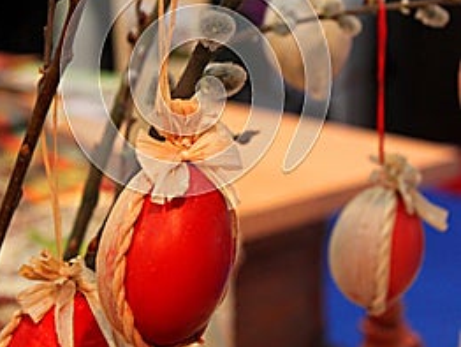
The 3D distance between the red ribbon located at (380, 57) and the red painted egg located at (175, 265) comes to 19 centimeters.
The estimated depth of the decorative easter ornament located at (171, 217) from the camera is 51 centimeters.
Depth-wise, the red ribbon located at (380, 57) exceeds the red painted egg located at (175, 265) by 16 centimeters.
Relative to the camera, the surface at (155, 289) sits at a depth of 50 centimeters.
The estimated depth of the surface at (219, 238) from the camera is 51 centimeters.
